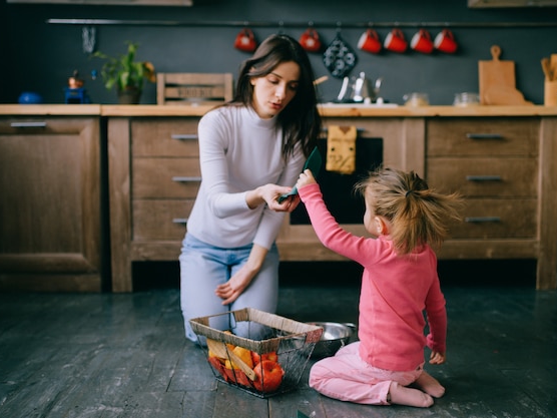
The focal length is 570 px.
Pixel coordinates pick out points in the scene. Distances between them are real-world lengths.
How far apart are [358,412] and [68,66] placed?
8.07ft

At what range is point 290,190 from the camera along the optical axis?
57.7 inches

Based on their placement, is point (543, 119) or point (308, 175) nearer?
point (308, 175)

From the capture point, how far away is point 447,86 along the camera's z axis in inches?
122

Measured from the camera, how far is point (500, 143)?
8.43 ft

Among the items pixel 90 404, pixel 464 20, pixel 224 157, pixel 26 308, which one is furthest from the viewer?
pixel 464 20

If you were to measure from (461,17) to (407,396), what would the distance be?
2398 mm

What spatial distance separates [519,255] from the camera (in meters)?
2.60

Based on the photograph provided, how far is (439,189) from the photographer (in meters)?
2.56

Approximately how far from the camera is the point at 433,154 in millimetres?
2556

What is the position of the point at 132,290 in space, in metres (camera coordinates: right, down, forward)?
(-0.66, 0.37, 2.56)

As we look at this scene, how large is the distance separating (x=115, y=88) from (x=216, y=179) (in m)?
1.58

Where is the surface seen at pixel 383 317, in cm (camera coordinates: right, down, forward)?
(24, 25, 131)

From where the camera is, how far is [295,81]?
161 cm

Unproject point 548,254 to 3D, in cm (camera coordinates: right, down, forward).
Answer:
(122, 20, 260)

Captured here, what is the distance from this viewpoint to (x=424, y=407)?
52.1 inches

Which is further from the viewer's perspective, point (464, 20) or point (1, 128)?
point (464, 20)

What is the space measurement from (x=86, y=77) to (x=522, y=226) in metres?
2.29

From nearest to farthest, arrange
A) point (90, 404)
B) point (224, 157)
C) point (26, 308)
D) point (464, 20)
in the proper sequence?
point (90, 404), point (224, 157), point (26, 308), point (464, 20)

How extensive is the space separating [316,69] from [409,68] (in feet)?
1.66

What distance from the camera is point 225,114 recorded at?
179cm

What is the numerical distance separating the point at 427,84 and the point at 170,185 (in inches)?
60.1
